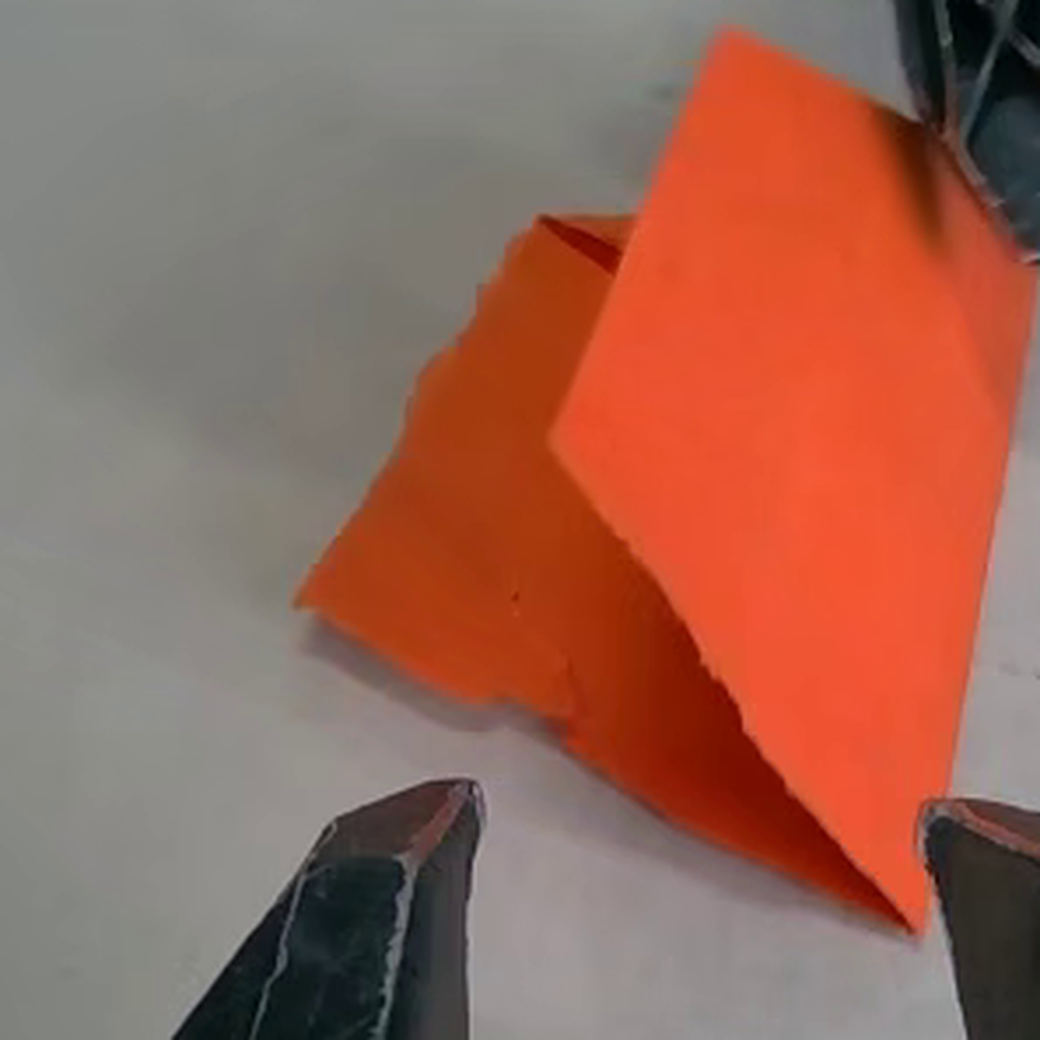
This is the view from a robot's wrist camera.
Prompt: Width of the paper please.
Response: 7.2 centimetres

